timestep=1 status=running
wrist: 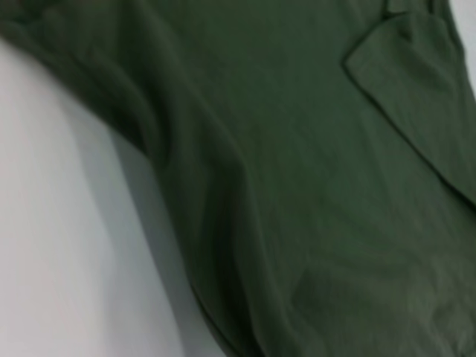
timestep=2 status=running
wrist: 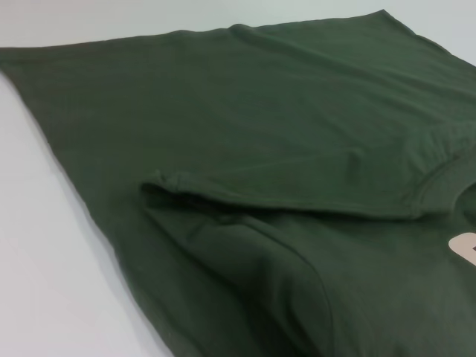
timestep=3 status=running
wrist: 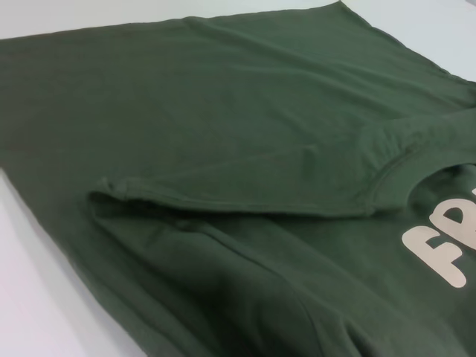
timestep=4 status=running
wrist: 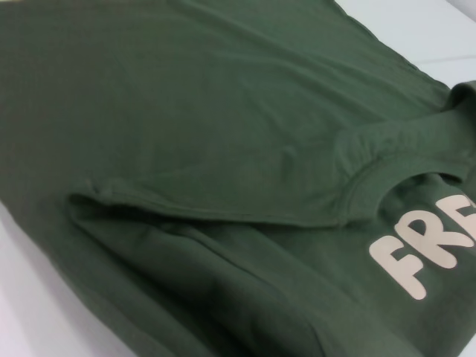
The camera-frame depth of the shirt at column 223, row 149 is 346 millimetres.
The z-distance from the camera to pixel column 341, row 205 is 339 millimetres.
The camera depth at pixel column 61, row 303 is 225 millimetres.
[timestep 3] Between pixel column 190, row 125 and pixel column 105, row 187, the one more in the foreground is pixel column 105, row 187.
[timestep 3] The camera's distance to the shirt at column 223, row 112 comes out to 386 millimetres.
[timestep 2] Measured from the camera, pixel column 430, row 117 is 438 millimetres away.
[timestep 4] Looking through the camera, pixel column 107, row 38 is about 397 millimetres away.
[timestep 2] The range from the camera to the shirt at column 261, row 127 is 377 millimetres.
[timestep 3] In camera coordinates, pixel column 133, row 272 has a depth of 245 millimetres.
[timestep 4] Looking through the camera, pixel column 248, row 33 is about 489 millimetres away.
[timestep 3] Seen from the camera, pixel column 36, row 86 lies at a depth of 360 millimetres.
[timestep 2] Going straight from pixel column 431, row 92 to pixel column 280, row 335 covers 358 millimetres.
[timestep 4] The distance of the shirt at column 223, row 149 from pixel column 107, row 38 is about 151 millimetres.
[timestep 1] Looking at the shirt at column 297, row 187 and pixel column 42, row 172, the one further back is the shirt at column 297, row 187.
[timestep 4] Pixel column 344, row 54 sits 530 millimetres from the camera.
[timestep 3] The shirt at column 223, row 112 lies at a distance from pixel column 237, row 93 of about 37 millimetres.
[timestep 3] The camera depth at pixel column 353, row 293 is 258 millimetres.
